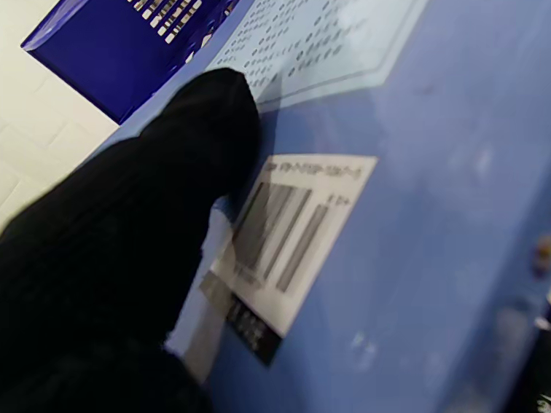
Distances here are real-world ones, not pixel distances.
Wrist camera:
Operator: Point <189, 8> to point <70, 103>, how far? Answer in a sentence.
Robot: distance from point <189, 8> to point <70, 103> is roughly 32.8cm
Operator: how far away is point <189, 8> from the camera in this shot
Answer in a sentence.
Robot: The range from the camera to point <189, 8> is 32.3cm.
Operator: Depth to point <80, 109>, please. Answer in a sentence.
Robot: The depth of point <80, 109> is 56.9cm.
Operator: So how far is point <204, 18> from point <80, 109>? Answer in a sentence.
Robot: The 3D distance between point <204, 18> and point <80, 109> comes to 32.0cm.
